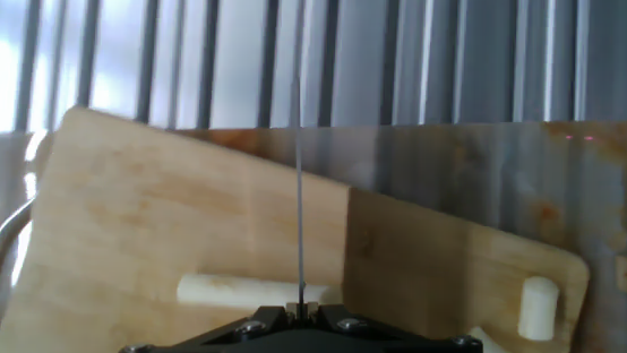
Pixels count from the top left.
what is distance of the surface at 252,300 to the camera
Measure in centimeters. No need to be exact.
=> Maybe 30 cm.
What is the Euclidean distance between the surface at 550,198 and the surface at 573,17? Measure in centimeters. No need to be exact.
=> About 12 cm apart.
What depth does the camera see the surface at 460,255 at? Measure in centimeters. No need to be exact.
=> Roughly 31 cm from the viewpoint.
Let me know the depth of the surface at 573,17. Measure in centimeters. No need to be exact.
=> It's roughly 34 cm from the lens.
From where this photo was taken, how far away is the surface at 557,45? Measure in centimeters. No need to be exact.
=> 33 cm.
